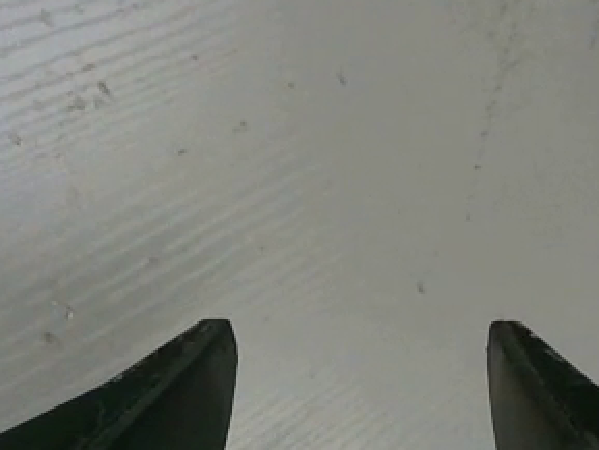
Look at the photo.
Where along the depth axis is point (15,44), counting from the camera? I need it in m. 0.182 metres
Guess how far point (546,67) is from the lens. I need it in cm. 27.7 centimetres
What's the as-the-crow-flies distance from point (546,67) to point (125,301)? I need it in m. 0.170 metres
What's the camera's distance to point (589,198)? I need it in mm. 281 millimetres
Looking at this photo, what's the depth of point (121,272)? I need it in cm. 18.7 centimetres
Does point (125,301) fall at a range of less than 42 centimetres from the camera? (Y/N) Y
